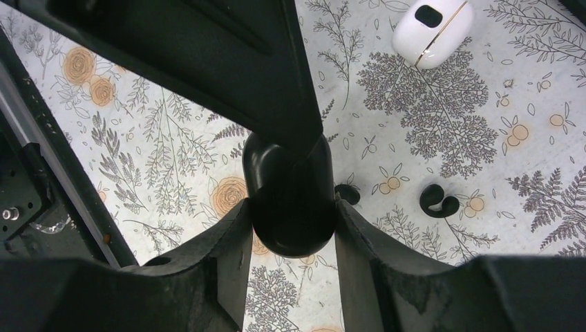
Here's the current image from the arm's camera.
depth check: the surface at x=356, y=253 beyond the surface at x=148, y=314? Answer in JSON.
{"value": true}
depth check: the surface at x=147, y=108 beyond the surface at x=398, y=144? Answer in JSON.
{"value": true}
depth check: the surface at x=239, y=99 beyond the surface at x=564, y=191? Answer in JSON.
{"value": false}
Quick one: depth of the surface at x=533, y=234 (centimeters)? A rough figure will do. Answer in JSON.
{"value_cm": 21}
Work out how far the surface at x=239, y=99 is from the surface at x=533, y=234. Use centimeters. A rough figure will do. Answer in JSON.
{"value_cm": 23}
